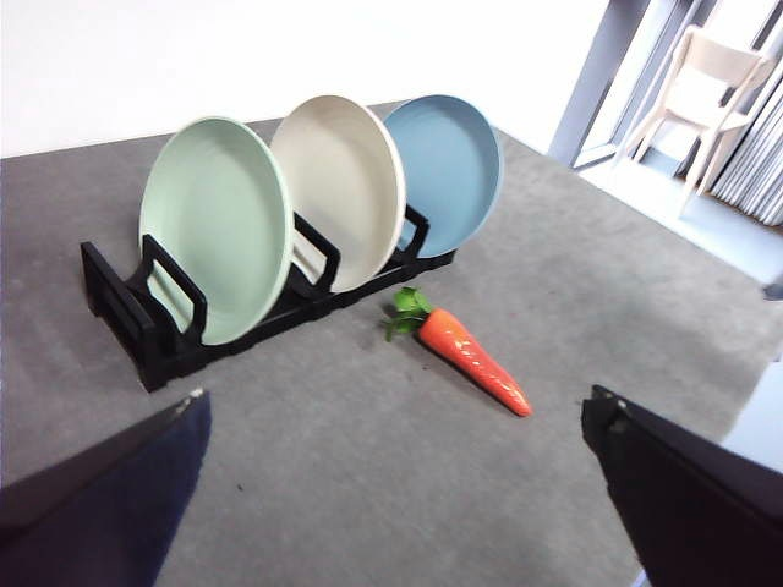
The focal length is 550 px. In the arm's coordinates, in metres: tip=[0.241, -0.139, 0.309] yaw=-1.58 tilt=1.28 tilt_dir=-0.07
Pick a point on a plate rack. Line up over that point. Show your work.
Plate rack: pixel (136, 323)
Spot straight below the gripper: below the image
Offset right in the image ≈ -0.167 m
Offset up in the image ≈ 0.248 m
Image right, in the arm's axes = (cos(yaw), sin(yaw)) = (cos(-1.58), sin(-1.58)) = (-0.009, -1.000)
Image up, in the arm's axes = (-sin(yaw), cos(yaw)) = (1.000, -0.009)
Move = offset right × image right + offset up × image up = -0.167 × (-0.009, -1.000) + 0.248 × (1.000, -0.009) = (0.250, 0.165) m
Goal = tip + move = (0.241, -0.139) + (0.250, 0.165) = (0.491, 0.026) m
Distance to move = √(0.250² + 0.165²) = 0.300 m
Lined up before the move (within 0.02 m)? 0.300 ≥ 0.02, so no
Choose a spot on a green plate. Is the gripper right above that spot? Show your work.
Green plate: pixel (222, 225)
Spot straight below the gripper: below the image
Offset right in the image ≈ -0.133 m
Offset up in the image ≈ 0.373 m
Image right, in the arm's axes = (cos(yaw), sin(yaw)) = (cos(-1.58), sin(-1.58)) = (-0.009, -1.000)
Image up, in the arm's axes = (-sin(yaw), cos(yaw)) = (1.000, -0.009)
Move = offset right × image right + offset up × image up = -0.133 × (-0.009, -1.000) + 0.373 × (1.000, -0.009) = (0.374, 0.130) m
Goal = tip + move = (0.241, -0.139) + (0.374, 0.130) = (0.615, -0.009) m
Distance to move = √(0.374² + 0.130²) = 0.396 m
Lined up (within 0.02 m)? 0.396 ≥ 0.02, so no
